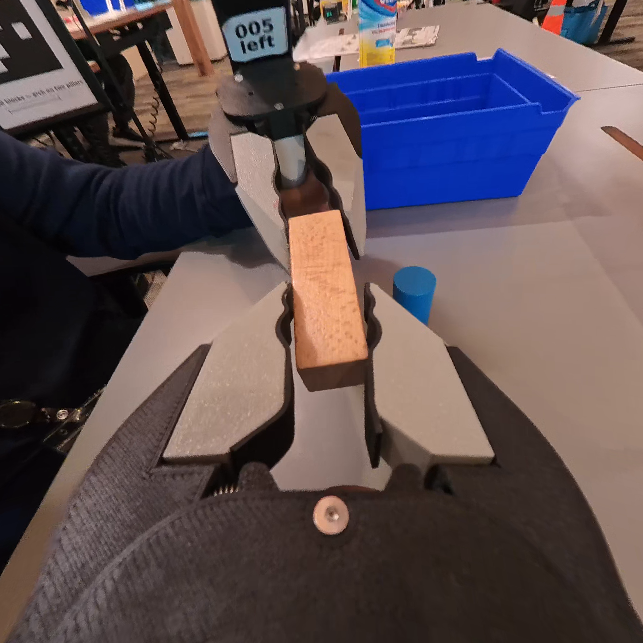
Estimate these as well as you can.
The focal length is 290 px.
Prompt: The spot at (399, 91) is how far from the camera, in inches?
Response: 16.4 in

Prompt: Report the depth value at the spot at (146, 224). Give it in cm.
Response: 36.0 cm

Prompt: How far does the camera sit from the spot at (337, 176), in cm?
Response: 17.0 cm

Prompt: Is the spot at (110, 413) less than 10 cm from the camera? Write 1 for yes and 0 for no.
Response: 0

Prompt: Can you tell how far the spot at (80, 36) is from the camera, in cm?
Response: 142.9 cm

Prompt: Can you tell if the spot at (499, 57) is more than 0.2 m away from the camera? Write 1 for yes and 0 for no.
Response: 1

